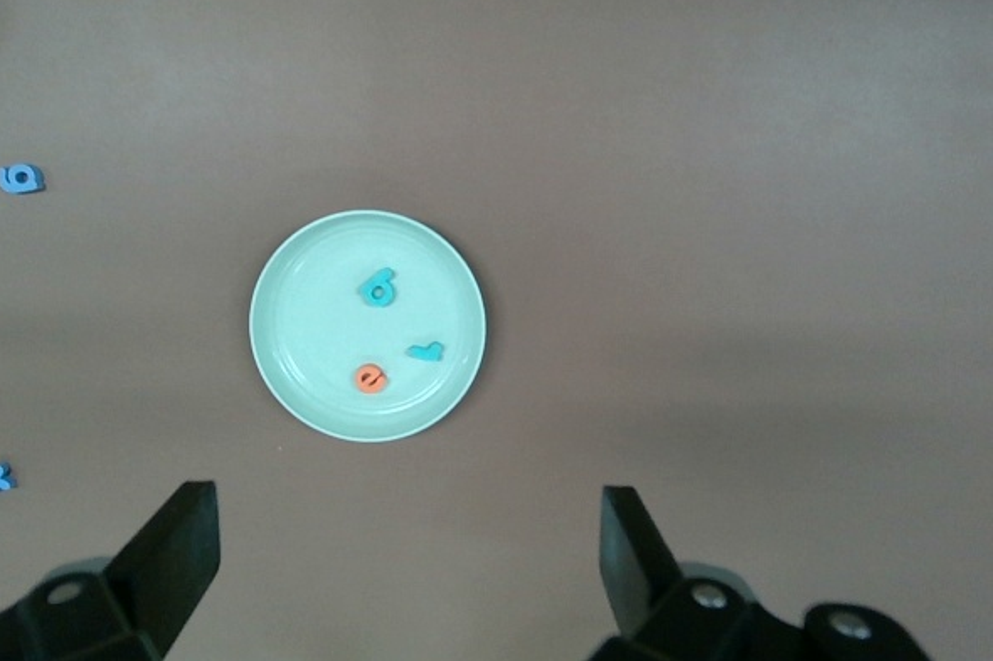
Operator: How far must the arm move sideways so the gripper is aligned with the green plate seen at 366,286? Roughly is fine.
Robot: left by 65mm
Operator: Looking down the gripper's axis, how far ahead of the tips is the green plate seen at 366,286? Roughly is fine.
Robot: 398mm
